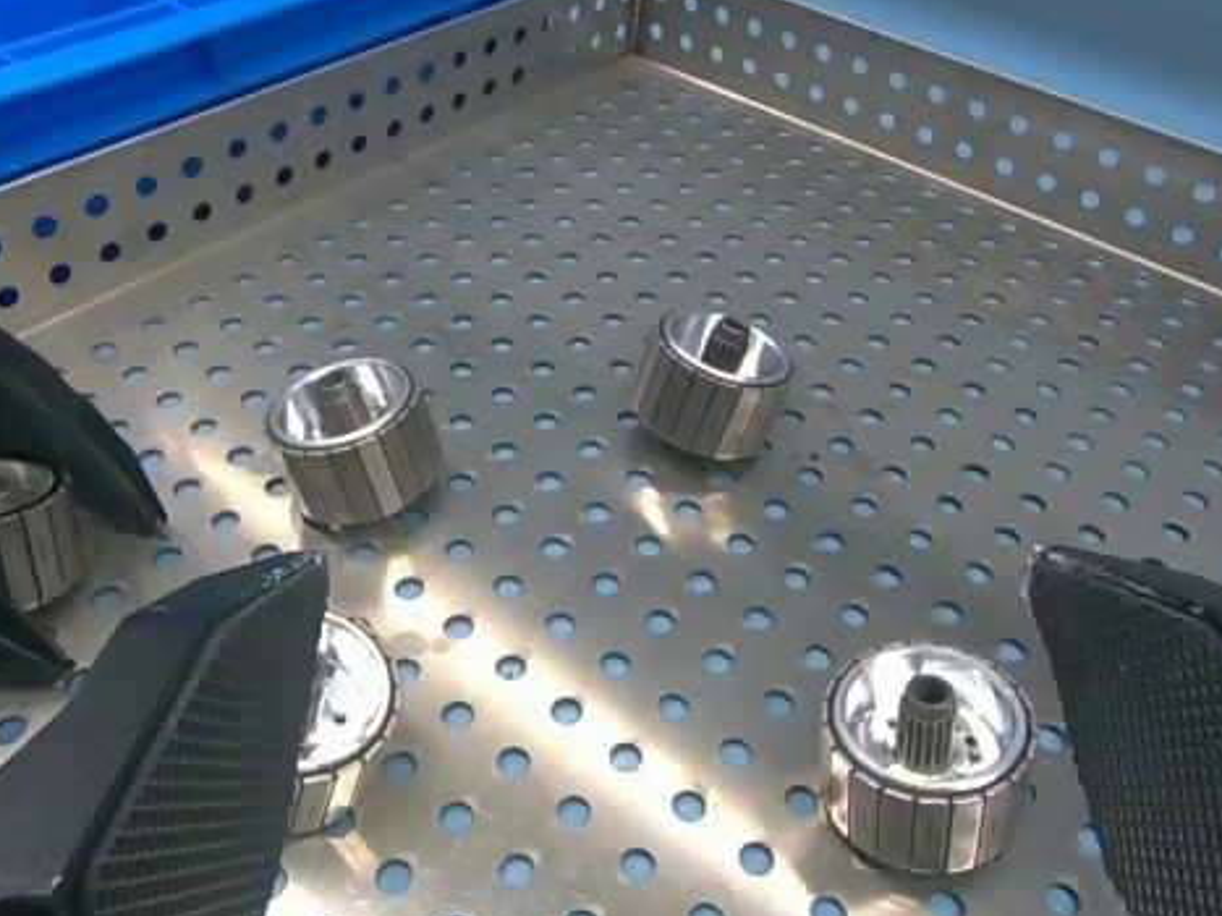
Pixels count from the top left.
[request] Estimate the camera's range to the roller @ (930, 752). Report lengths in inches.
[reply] 7.5
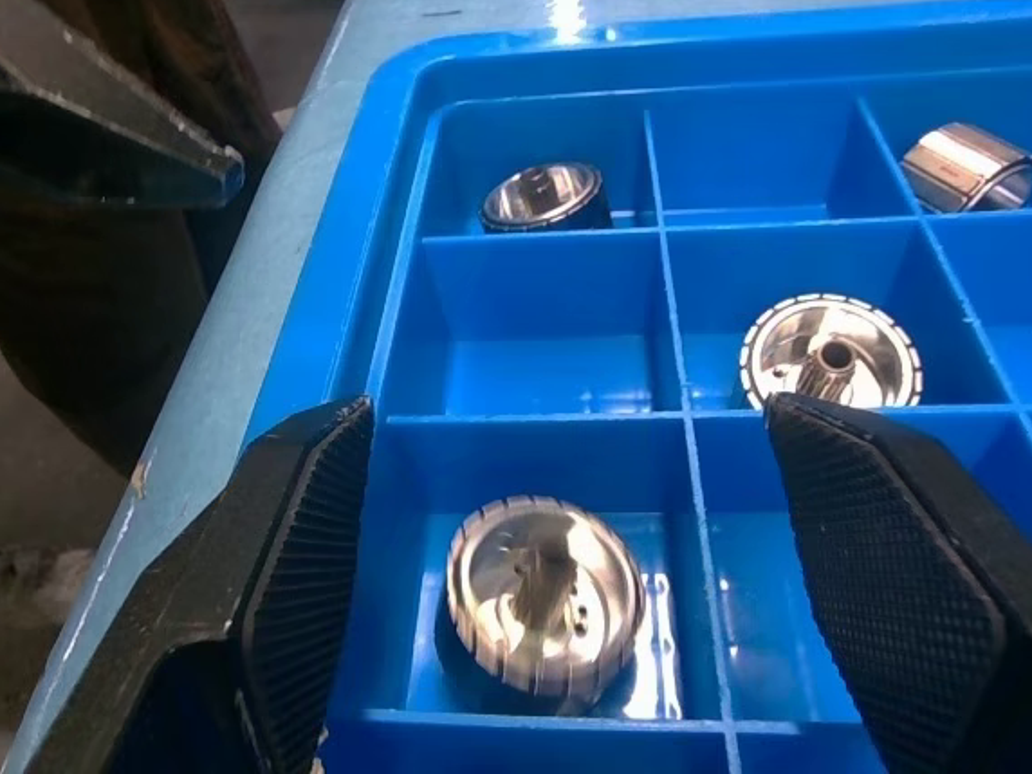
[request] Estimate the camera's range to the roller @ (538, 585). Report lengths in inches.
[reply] 5.1
